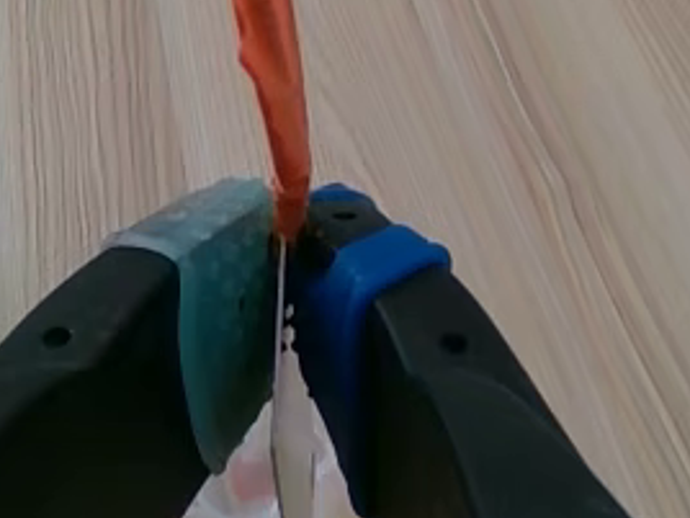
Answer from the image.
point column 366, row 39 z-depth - 55.7 cm
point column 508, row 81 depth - 53.6 cm
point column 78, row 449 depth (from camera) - 8.4 cm
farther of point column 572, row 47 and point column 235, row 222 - Point column 572, row 47
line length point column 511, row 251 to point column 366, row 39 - 15.7 cm
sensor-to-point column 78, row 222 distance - 50.0 cm
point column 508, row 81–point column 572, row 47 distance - 4.4 cm
